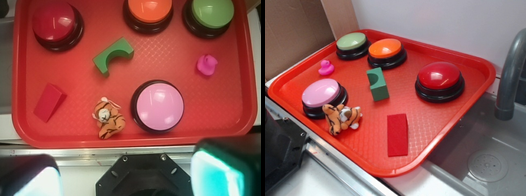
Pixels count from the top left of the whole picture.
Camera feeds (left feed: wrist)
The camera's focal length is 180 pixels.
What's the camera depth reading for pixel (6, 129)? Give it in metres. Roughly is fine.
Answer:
Somewhere near 0.29 m.
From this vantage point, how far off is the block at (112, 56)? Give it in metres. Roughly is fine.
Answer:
It's roughly 0.28 m from the lens.
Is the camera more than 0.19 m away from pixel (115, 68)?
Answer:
yes
